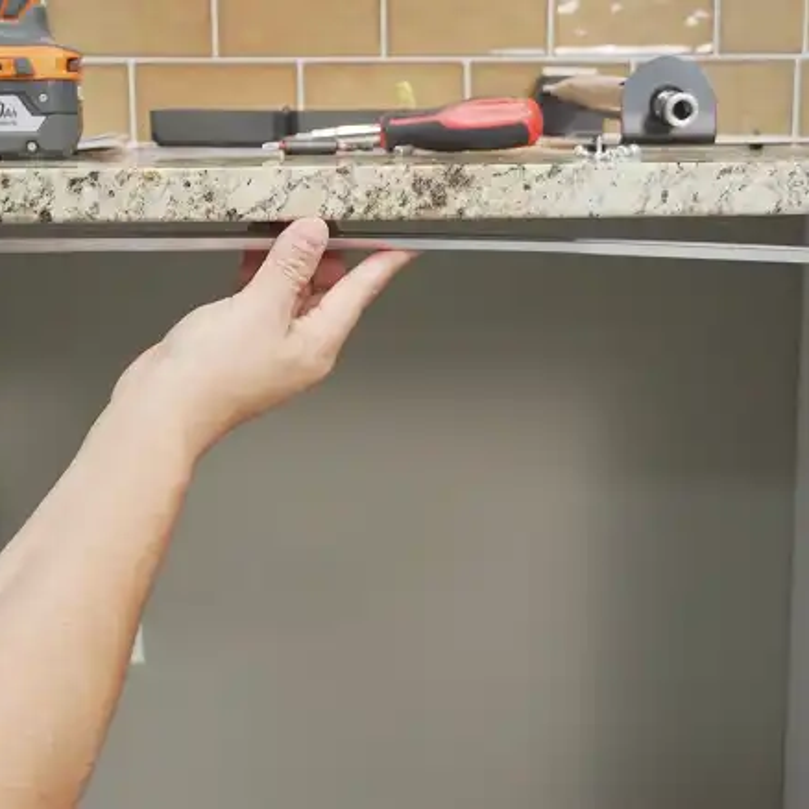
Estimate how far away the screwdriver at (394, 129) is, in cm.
64.8
